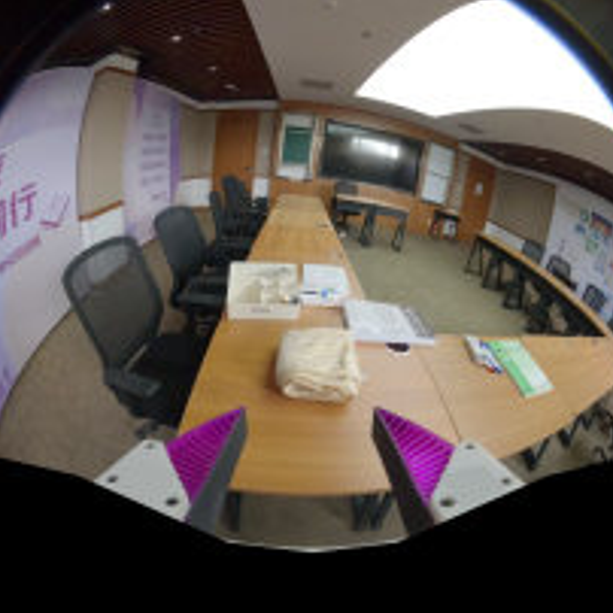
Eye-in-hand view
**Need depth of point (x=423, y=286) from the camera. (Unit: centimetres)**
Somewhere near 315.9 centimetres.

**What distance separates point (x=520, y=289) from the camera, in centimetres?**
Approximately 286.9 centimetres.

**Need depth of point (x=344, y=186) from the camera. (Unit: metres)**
Looks like 4.818 metres.

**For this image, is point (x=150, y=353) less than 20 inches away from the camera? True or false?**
False.

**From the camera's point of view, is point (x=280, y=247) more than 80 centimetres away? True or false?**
True.

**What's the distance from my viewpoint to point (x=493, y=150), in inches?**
I'd say 162.7 inches.

